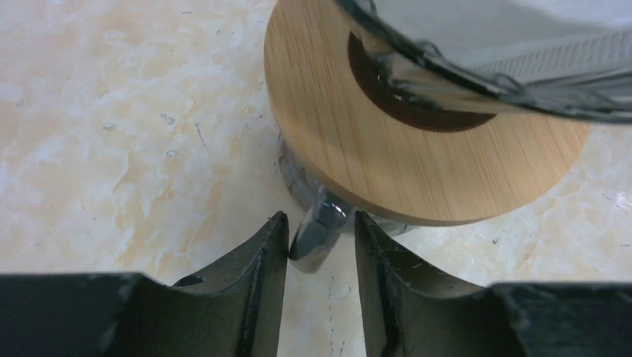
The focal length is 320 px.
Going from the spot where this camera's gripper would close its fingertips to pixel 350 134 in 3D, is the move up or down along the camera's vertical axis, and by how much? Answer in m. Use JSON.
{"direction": "up", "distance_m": 0.033}

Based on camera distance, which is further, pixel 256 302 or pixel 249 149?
pixel 249 149

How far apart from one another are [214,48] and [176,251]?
0.147m

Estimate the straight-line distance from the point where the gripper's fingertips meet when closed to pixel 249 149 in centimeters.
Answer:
8.9

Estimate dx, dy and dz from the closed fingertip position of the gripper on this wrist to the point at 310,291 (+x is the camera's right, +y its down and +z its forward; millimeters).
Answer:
(-6, 47, 40)

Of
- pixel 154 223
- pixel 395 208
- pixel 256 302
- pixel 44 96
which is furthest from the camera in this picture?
pixel 44 96

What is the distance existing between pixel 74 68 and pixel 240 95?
0.119m

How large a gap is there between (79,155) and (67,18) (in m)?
0.113

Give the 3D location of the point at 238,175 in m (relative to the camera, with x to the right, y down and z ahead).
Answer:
(-0.053, -0.002, 0.208)

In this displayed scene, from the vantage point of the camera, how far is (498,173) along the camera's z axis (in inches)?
4.08

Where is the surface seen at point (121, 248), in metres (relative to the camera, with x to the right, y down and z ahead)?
(-0.119, 0.041, 0.190)

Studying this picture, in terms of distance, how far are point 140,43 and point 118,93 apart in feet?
0.141

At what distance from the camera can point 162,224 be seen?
0.195 metres

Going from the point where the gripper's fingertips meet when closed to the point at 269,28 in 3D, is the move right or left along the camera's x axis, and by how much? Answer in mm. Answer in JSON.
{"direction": "left", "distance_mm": 18}

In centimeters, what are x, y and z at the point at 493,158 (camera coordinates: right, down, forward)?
(5.6, -0.7, 10.5)

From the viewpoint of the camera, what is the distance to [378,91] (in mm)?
106

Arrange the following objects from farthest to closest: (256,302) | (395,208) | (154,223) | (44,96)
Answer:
(44,96) > (154,223) > (395,208) > (256,302)

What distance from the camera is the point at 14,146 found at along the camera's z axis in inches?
8.05

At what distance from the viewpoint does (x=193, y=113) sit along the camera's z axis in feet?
0.719

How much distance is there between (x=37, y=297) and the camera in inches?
1.28

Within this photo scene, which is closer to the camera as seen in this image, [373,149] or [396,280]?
[396,280]

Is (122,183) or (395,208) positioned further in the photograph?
(122,183)

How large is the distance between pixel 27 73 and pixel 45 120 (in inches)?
1.61

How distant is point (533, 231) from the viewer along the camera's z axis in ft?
0.686

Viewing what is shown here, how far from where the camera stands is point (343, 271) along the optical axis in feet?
0.637

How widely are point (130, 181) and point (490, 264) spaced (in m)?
0.233

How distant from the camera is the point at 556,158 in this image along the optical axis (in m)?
0.107
